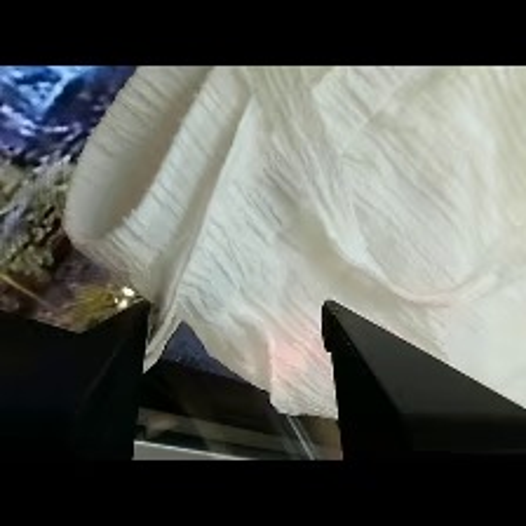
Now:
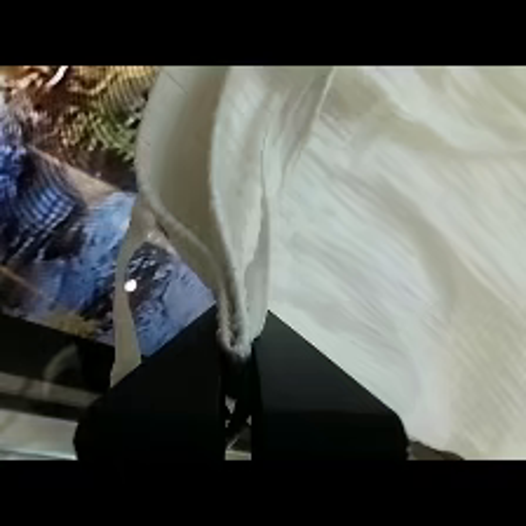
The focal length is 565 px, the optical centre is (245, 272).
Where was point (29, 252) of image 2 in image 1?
moved
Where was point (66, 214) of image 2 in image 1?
moved
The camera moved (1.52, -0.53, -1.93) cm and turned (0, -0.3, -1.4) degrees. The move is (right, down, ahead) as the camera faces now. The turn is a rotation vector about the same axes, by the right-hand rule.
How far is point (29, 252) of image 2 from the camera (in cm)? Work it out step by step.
Match in image 1: it moved, so can't triangulate
Depth ≈ 20.5 cm
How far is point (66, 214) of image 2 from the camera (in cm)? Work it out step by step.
Match in image 1: it moved, so can't triangulate
Depth ≈ 20.1 cm
